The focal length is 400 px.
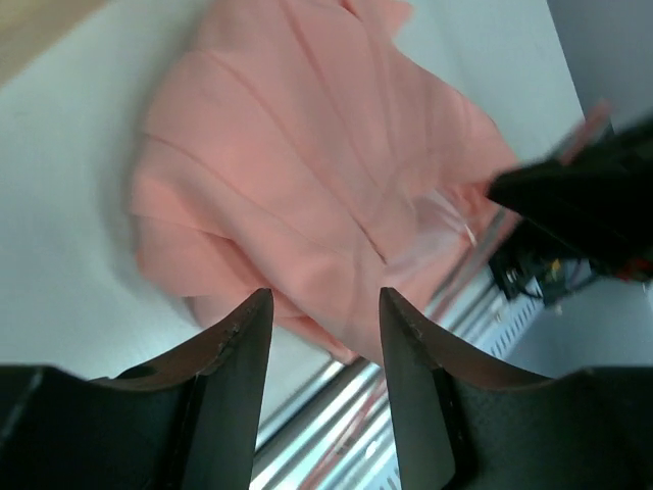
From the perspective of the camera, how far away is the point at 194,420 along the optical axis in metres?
0.064

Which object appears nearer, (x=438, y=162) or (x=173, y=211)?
(x=173, y=211)

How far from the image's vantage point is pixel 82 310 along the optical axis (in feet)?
0.799

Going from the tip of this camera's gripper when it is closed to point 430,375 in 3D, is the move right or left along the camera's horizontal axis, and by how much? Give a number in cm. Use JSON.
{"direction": "right", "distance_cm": 2.1}

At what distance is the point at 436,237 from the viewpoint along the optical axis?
1.273 ft

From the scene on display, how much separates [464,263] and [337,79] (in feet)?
0.846

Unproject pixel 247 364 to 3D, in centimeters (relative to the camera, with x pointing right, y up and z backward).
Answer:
(-2.1, -3.0, -10.2)

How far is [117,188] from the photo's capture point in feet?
0.847

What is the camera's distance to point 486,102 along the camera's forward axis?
48.0 cm

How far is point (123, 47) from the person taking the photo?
26.6 cm

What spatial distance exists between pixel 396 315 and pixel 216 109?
0.576ft

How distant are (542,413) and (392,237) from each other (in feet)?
0.963

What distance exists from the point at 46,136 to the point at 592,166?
1.028ft

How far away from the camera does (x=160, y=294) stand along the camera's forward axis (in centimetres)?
26.9

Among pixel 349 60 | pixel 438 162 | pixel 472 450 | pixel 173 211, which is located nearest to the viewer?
pixel 472 450

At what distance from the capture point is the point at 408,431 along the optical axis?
0.320ft

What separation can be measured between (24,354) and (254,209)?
156 millimetres

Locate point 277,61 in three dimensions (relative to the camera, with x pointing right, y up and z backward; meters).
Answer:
(-0.033, 0.116, -0.246)

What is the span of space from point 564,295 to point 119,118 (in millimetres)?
569

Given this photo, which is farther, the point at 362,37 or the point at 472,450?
the point at 362,37

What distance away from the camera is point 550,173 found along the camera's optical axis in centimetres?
22.8

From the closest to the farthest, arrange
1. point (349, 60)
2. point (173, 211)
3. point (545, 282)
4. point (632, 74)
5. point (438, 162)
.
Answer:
point (173, 211) → point (349, 60) → point (438, 162) → point (545, 282) → point (632, 74)

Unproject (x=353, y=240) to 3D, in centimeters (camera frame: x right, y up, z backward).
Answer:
(1.7, 0.6, -29.1)

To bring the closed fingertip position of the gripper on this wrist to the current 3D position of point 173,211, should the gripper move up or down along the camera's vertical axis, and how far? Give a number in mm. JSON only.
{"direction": "up", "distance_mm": 39}

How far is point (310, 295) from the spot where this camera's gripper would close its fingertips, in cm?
11.1

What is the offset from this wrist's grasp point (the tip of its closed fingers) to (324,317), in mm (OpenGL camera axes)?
(-2, -28, -115)

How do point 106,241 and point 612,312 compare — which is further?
point 612,312
